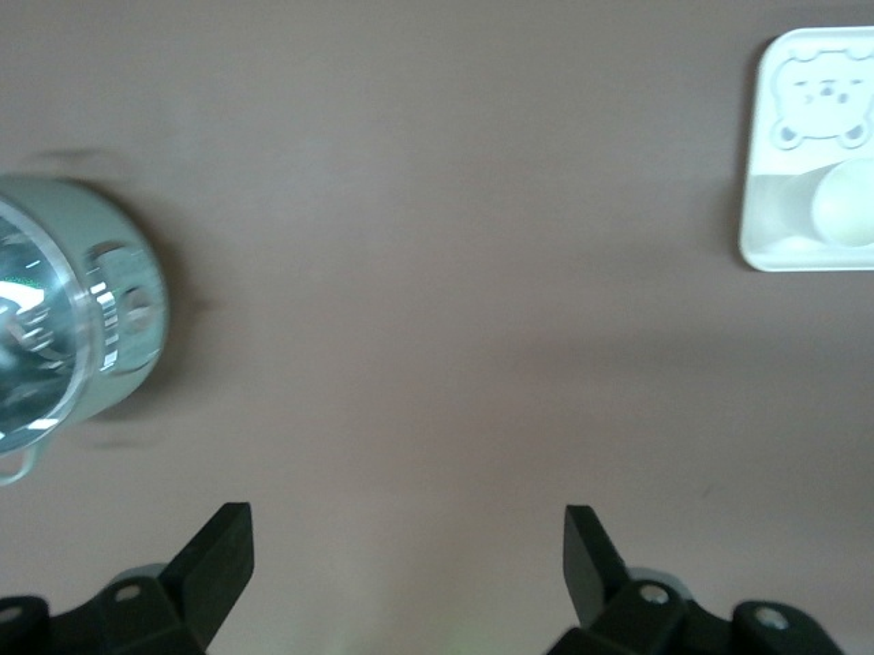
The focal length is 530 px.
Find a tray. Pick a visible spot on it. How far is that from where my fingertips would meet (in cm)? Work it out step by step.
Where the fingertips would meet: at (408, 533), depth ≈ 16.4 cm
Tray: at (765, 205), depth ≈ 52.0 cm
Forward = object depth − fingertip depth = 52.0 − 16.4 = 35.6 cm
Right of the fingertips ≈ 33.1 cm
Down from the fingertips ≈ -18.9 cm
Straight-line distance = √(forward² + right² + down²) = √(35.6² + 33.1² + (-18.9)²) = 52.2 cm
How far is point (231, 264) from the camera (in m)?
0.55
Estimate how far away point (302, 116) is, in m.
0.52
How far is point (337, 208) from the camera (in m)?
0.54
